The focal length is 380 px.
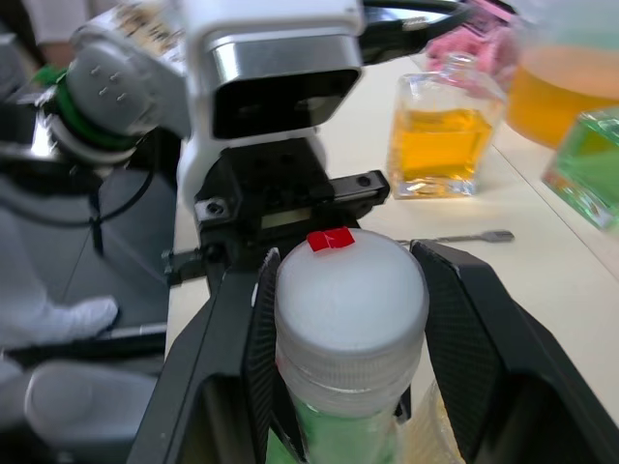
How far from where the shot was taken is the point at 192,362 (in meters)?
0.060

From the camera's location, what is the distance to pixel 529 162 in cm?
46.1

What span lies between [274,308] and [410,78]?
0.347 metres

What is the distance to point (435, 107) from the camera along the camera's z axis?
13.95 inches

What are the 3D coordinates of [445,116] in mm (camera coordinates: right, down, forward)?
(132, -103, 356)

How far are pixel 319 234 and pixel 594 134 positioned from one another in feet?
1.321

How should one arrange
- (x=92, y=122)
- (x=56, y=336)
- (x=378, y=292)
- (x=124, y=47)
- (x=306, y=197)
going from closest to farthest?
(x=378, y=292), (x=306, y=197), (x=124, y=47), (x=92, y=122), (x=56, y=336)

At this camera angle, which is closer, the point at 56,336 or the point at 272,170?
the point at 272,170

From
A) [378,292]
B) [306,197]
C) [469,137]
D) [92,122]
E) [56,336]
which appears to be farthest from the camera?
[56,336]

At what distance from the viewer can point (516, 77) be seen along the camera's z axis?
0.508 meters

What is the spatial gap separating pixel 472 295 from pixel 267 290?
0.042 meters

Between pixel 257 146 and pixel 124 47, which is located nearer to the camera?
pixel 257 146

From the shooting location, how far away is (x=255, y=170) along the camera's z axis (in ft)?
0.434

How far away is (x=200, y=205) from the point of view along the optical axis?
5.33 inches

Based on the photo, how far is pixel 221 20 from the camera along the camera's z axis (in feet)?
0.282

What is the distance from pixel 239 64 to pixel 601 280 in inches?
15.19

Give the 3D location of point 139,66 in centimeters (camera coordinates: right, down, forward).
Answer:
(-8.6, -8.2, 19.5)

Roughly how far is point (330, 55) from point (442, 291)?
6.2 centimetres

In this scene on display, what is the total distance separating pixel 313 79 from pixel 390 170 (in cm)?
34.5

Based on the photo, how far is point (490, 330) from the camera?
6.1 cm

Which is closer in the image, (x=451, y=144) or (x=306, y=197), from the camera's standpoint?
(x=306, y=197)

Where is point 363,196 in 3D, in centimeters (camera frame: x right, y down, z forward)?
(2.2, -1.1, 14.8)

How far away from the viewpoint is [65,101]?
22.6 centimetres
